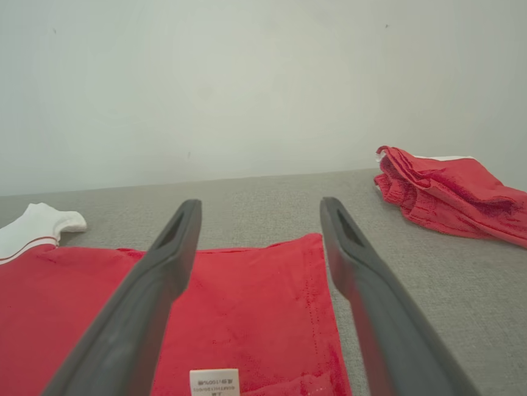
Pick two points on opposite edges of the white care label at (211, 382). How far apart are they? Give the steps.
True size: about 2.6 cm
Edges: (190, 382), (238, 382)
Size in pixels = 238 - 190 = 48 px
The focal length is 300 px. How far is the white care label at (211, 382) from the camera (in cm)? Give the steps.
Distance = focal length * true size / size in pixels = 300 * 2.6 / 48 = 16.2 cm
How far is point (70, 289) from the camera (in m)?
0.253
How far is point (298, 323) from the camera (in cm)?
21.9
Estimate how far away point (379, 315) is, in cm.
6.6
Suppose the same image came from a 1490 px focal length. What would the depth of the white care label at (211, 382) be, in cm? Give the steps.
Distance = focal length * true size / size in pixels = 1490 * 2.6 / 48 = 80.7 cm
